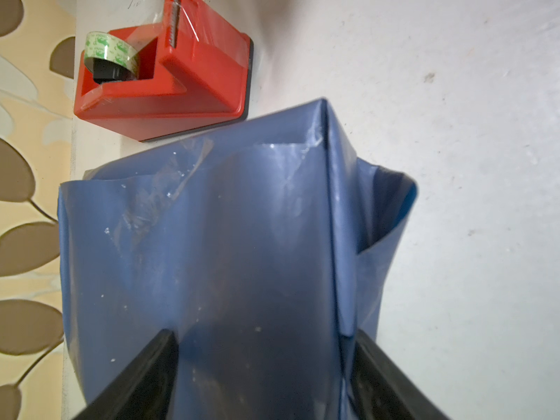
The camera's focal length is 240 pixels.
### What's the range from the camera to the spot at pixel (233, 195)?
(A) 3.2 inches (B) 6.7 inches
(A) 3.2 inches

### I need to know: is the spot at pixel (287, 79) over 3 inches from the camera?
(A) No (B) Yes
(B) Yes

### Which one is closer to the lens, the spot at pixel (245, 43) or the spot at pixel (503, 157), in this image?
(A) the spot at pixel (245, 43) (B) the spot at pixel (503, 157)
(B) the spot at pixel (503, 157)

